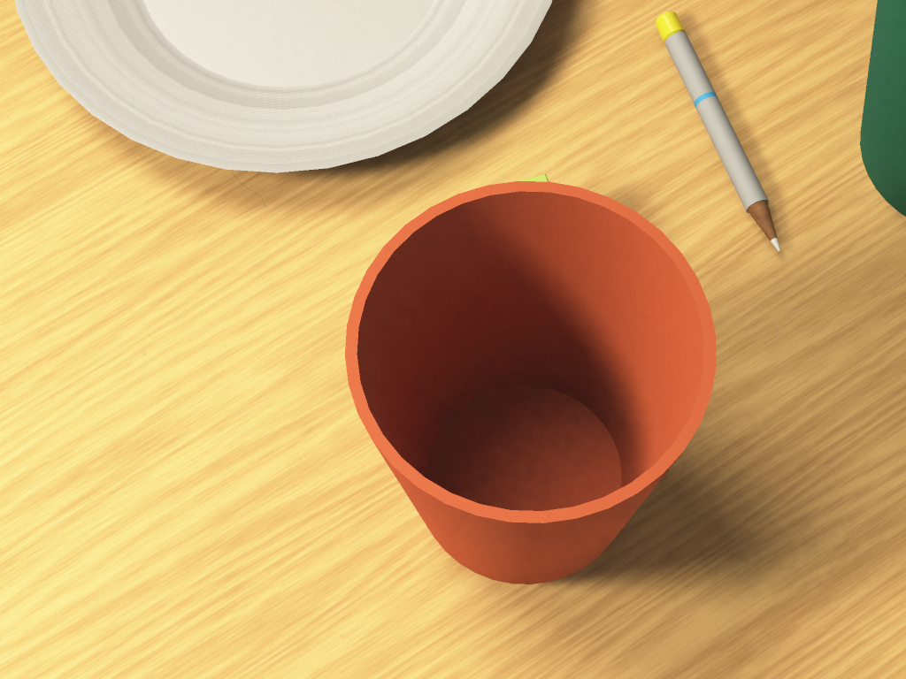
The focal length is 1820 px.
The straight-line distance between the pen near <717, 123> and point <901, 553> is 14.8 centimetres.
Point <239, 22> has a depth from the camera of 60.3 centimetres.
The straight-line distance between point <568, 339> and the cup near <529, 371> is 2.5 centimetres.
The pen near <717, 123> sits 58.0 centimetres from the camera.
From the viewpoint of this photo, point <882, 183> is 57.0 centimetres away.
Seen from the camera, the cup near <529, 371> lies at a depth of 54.3 centimetres.
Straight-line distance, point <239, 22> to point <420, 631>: 21.4 centimetres.
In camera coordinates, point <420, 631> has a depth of 52.5 centimetres.
